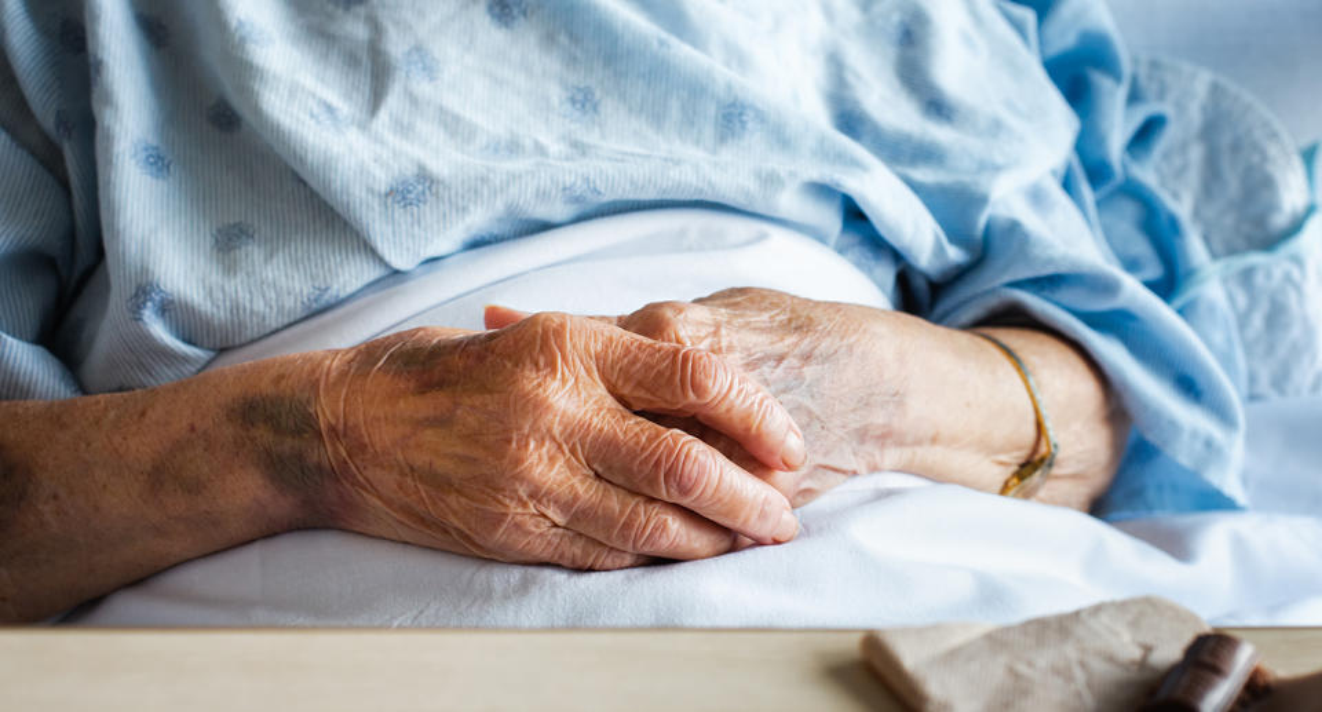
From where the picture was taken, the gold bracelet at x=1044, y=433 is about 413mm away.
